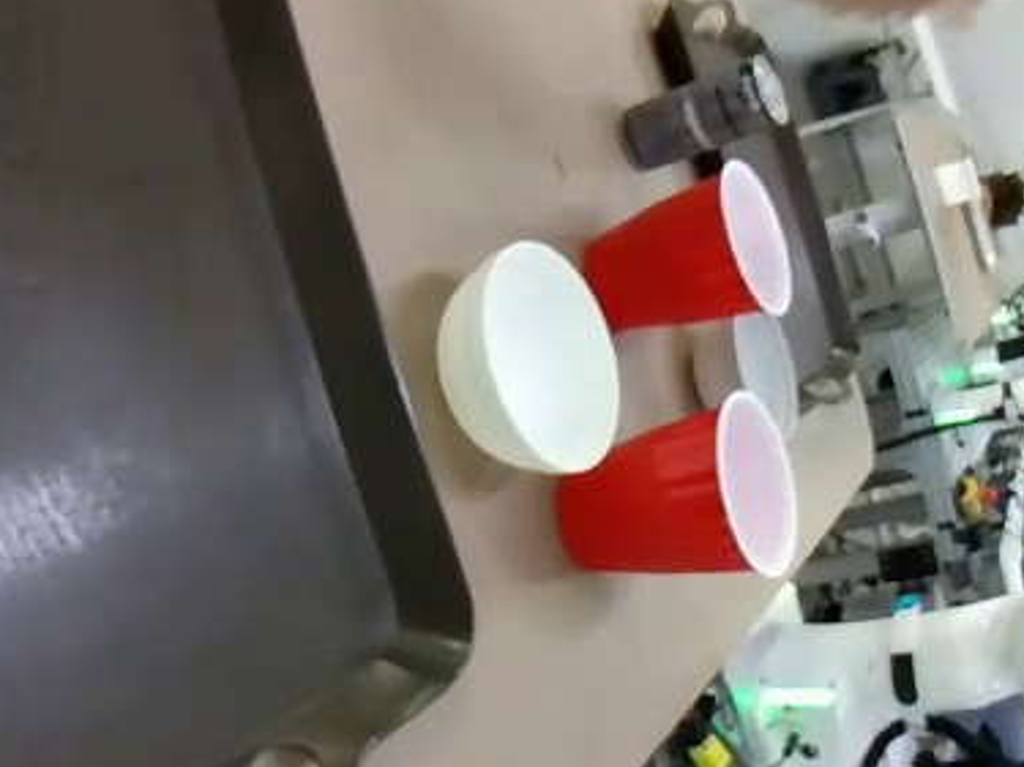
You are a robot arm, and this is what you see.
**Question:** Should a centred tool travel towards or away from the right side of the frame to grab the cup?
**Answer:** Towards.

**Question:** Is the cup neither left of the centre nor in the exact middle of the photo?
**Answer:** Yes.

